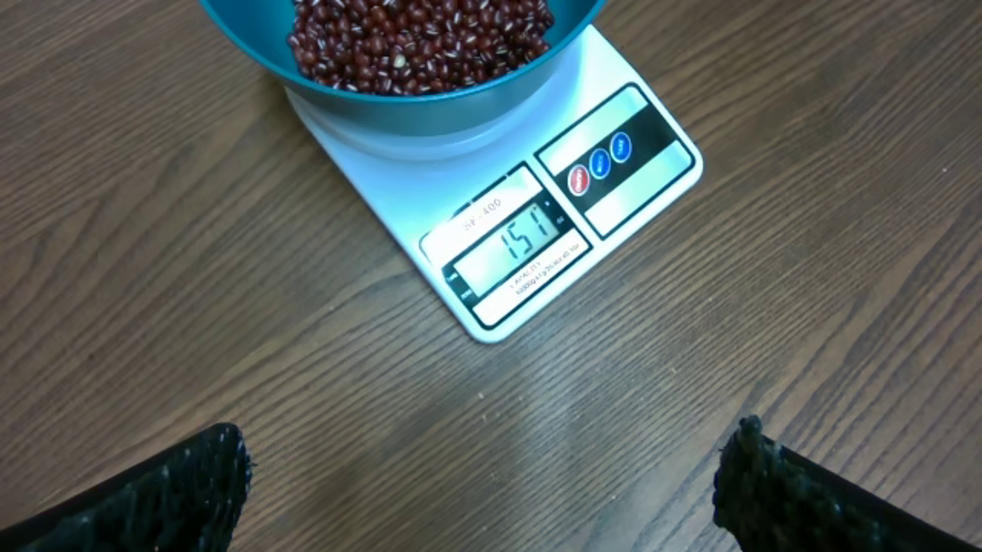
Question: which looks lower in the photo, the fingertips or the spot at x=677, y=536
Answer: The spot at x=677, y=536

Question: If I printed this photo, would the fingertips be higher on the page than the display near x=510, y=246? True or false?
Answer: False

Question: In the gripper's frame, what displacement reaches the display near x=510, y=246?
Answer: 0.8 cm to the right / 2.1 cm down / 15.5 cm forward

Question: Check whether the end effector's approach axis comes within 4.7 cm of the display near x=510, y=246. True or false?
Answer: True

